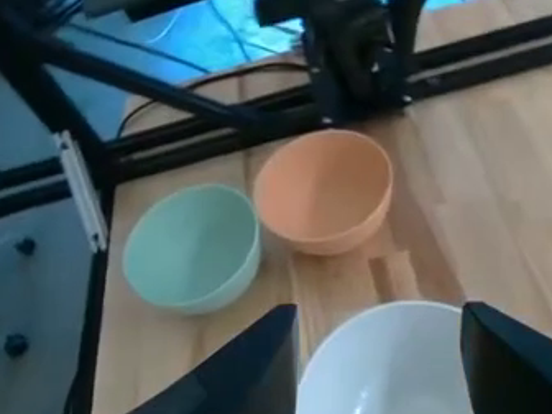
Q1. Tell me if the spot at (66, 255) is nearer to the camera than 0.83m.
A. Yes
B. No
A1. B.

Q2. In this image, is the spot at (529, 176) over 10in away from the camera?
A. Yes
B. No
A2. A.

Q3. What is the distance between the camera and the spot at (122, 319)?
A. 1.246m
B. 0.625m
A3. B.

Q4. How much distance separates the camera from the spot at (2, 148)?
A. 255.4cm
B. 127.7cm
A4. A.

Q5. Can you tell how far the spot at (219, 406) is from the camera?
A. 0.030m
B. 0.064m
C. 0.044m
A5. B.

